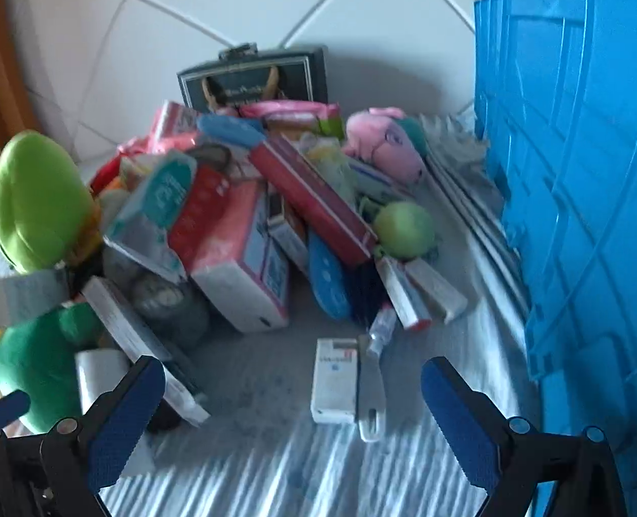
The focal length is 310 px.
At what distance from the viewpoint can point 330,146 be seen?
294 mm

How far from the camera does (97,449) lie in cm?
5.0

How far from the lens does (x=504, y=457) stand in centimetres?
5.4

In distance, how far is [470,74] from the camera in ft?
1.704

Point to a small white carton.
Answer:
[335, 380]

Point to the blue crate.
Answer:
[604, 200]
